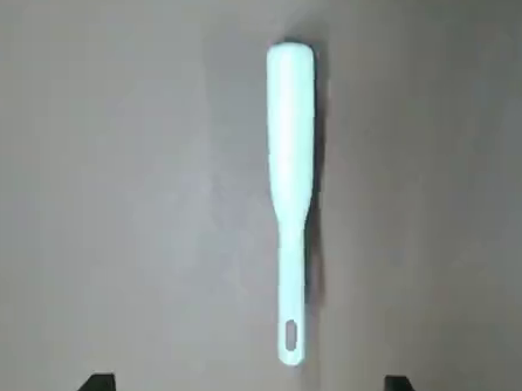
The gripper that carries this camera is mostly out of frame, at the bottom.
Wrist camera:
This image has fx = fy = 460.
How far should the end effector advance along its axis to be level with the brush at [289, 200]? I need it in inches. No need to be exact. Reply in plain English.
Looking down the gripper's axis, the fingertips are behind the brush at [289, 200] by 10 inches.
do i go right to grab the brush at [289, 200]?
Yes
